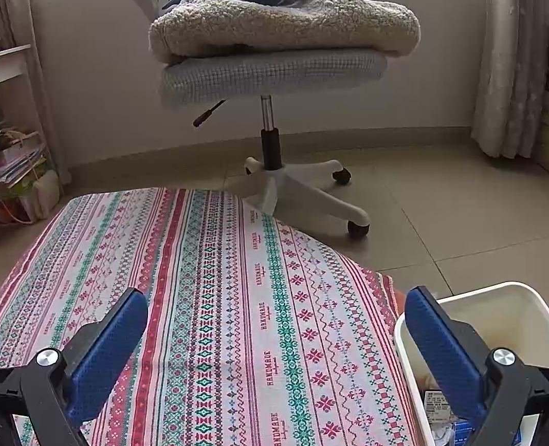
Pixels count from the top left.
Which object lies further away from the lens, the spot at pixel (339,74) or the spot at pixel (118,351)?
=> The spot at pixel (339,74) is deeper.
At what distance from the camera does the spot at pixel (438,408) appear? Answer in cm.
=> The camera is 36.1 cm from the spot at pixel (438,408).
Under 10 cm from the camera, the spot at pixel (386,434)?
=> no
200 cm — is the spot at pixel (101,9) closer than that to the camera?
=> yes
Estimate depth: the spot at pixel (225,104). Answer in cm.
=> Approximately 124.3 cm.
Report the depth value at the spot at pixel (424,15). Answer in cm.
=> Its depth is about 102.6 cm.
How far is the spot at pixel (339,74) from the spot at pixel (386,434)? Answer in cm.
=> Somewhere around 56.2 cm.
